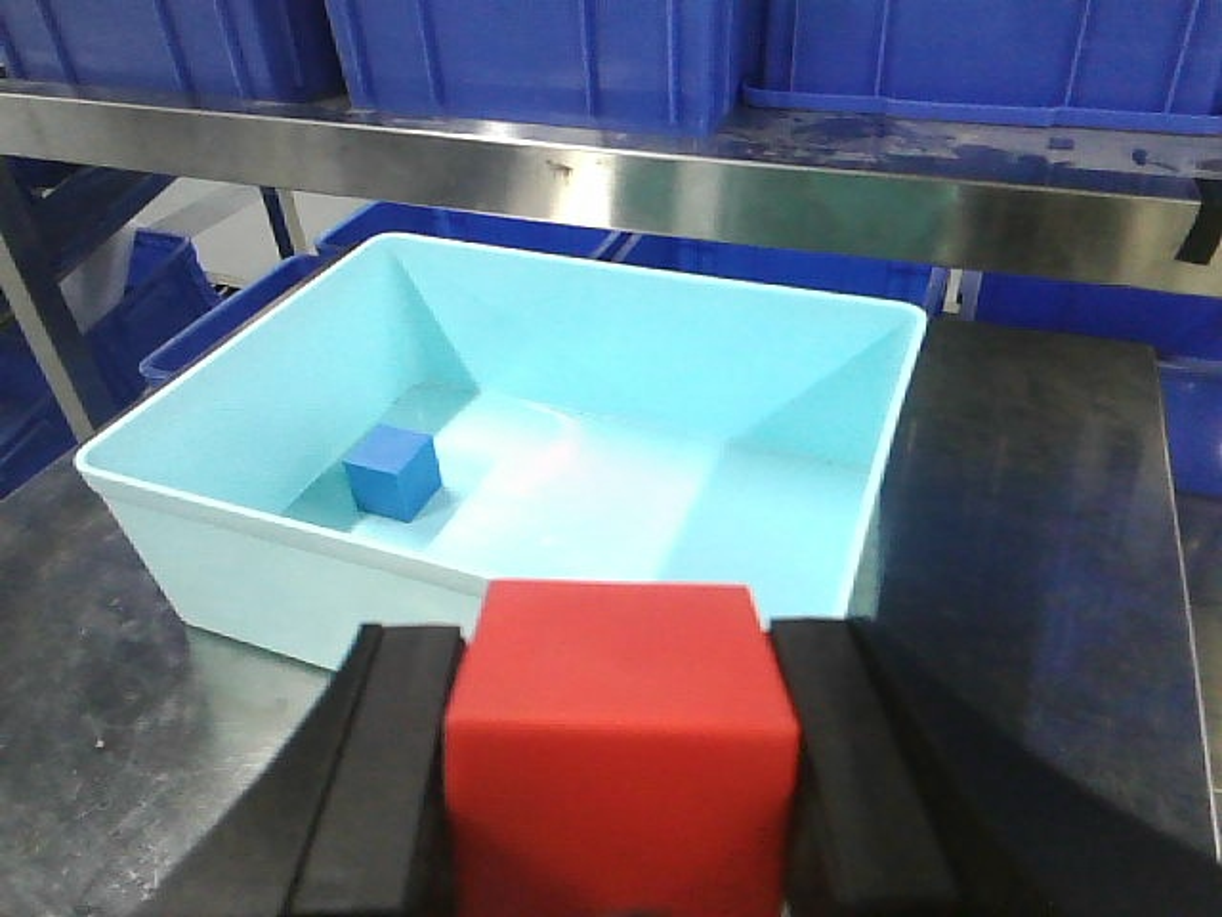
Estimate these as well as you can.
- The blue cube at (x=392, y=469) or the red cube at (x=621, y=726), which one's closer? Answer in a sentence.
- Of the red cube at (x=621, y=726) and the blue cube at (x=392, y=469), the shallower in depth is the red cube.
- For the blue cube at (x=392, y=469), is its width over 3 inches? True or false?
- False
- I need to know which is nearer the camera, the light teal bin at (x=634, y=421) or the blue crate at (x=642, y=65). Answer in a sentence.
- The nearer to the camera, of the light teal bin at (x=634, y=421) and the blue crate at (x=642, y=65), is the light teal bin.
